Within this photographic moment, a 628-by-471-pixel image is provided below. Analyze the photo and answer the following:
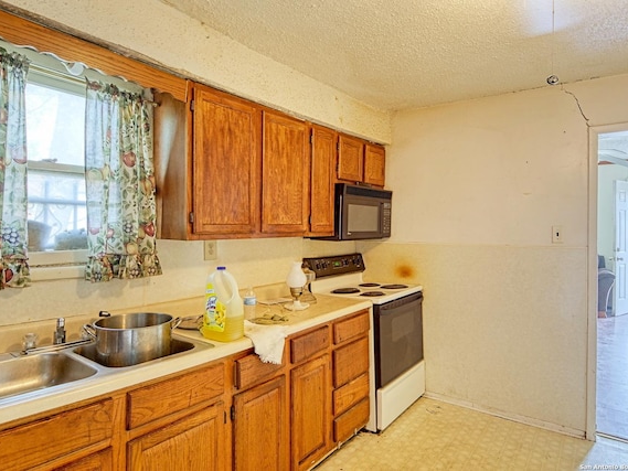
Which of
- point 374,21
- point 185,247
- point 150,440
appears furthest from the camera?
point 185,247

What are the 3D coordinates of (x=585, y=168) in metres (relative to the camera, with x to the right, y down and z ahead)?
(1.68, -0.42, 2.53)

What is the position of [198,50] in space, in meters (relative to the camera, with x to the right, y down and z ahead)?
(-0.52, -0.83, 1.90)

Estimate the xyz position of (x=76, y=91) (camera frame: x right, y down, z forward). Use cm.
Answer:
(-102, -62, 184)

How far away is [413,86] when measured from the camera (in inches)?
106

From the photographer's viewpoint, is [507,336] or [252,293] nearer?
[252,293]

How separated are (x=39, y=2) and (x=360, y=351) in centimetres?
218

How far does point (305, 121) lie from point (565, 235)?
5.86ft

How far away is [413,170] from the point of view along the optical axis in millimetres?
3203

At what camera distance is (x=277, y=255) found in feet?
9.19

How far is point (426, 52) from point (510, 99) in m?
0.96

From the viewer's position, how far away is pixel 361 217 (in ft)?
9.83

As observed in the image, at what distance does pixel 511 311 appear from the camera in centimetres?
279

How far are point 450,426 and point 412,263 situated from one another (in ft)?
3.80

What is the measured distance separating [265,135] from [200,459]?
5.11 ft

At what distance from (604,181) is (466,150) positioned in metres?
4.43

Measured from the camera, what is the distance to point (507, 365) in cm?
281

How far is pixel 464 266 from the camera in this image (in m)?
2.97

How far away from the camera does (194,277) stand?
2.27 metres

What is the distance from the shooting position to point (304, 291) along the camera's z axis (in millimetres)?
2621

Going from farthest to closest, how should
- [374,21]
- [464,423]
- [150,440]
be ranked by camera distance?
[464,423]
[374,21]
[150,440]

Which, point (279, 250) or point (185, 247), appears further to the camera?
point (279, 250)
